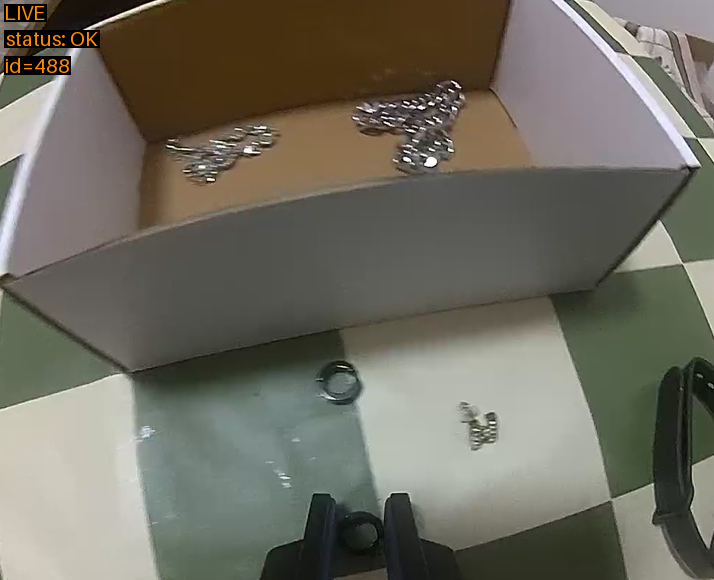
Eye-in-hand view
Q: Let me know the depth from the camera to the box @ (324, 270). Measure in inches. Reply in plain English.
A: Along the camera's viewing axis, the box @ (324, 270) is 4.5 inches out.
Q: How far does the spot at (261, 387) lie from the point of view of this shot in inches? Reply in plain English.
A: The estimated depth of the spot at (261, 387) from the camera is 5.6 inches.
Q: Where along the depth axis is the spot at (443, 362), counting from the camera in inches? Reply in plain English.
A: The depth at the spot at (443, 362) is 5.7 inches.
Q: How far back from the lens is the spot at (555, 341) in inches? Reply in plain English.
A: The depth of the spot at (555, 341) is 5.8 inches.
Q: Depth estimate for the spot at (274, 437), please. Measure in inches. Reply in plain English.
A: The camera sees the spot at (274, 437) at a depth of 5.3 inches.
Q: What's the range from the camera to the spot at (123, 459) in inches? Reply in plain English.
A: From the lens, the spot at (123, 459) is about 5.2 inches away.
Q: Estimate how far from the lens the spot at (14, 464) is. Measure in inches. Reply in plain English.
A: The spot at (14, 464) sits 5.1 inches from the camera.
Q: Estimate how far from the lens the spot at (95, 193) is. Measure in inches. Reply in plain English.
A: The camera is separated from the spot at (95, 193) by 5.5 inches.
